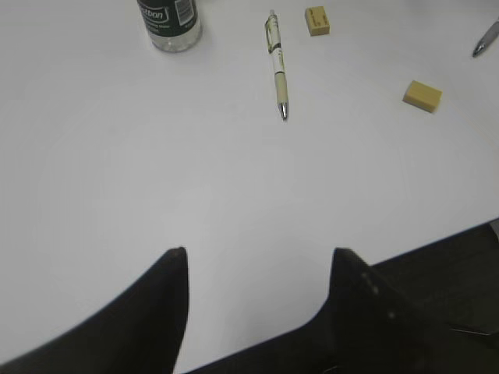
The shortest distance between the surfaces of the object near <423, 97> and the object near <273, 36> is 11.5 cm.
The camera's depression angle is 67°.
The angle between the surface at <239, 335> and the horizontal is 0°.
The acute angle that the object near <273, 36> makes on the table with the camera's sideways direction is 84°.
